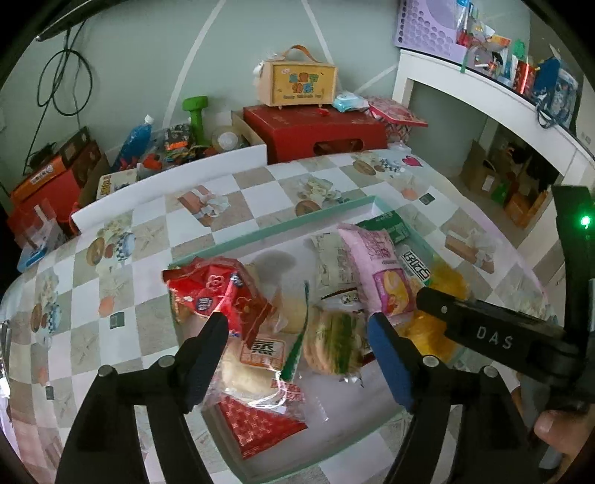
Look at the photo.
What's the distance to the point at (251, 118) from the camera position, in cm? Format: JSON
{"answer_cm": 51.4}
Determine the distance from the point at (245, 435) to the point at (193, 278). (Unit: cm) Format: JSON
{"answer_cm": 13.1}
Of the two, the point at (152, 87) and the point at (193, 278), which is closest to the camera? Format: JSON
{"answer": "point at (193, 278)"}
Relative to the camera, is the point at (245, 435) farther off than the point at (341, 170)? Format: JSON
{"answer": false}
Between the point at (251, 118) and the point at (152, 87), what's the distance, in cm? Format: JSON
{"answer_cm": 30.3}
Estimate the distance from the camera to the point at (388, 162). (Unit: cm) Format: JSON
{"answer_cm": 41.0}
